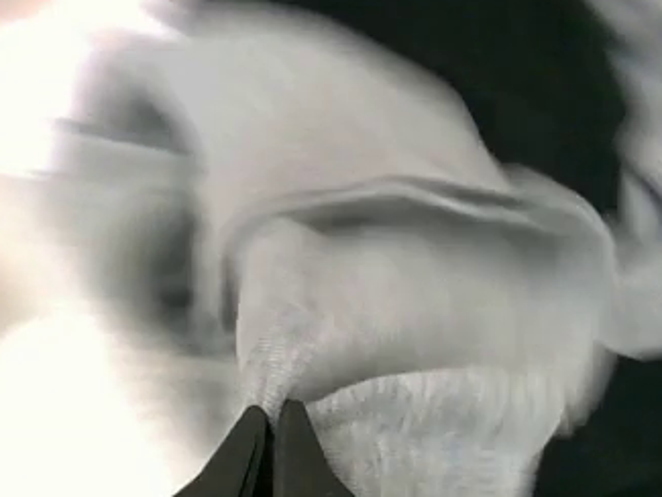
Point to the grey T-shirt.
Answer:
(402,292)

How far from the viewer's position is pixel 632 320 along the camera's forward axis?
0.279 m

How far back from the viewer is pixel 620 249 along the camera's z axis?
0.281 metres

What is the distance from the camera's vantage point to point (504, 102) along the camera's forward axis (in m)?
0.306

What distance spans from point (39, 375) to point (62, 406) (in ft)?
0.095

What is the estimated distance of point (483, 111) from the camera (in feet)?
1.001

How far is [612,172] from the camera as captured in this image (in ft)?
0.960

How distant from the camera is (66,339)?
50.1cm

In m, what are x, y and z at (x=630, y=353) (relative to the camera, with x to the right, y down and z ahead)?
(0.106, 0.037, 0.285)

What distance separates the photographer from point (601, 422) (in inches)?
11.60

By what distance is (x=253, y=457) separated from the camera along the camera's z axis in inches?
4.51

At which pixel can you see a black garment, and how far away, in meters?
(463,27), 0.323 meters

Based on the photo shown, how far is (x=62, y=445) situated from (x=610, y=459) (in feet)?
1.058

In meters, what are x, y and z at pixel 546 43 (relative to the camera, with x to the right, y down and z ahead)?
(0.083, -0.078, 0.318)
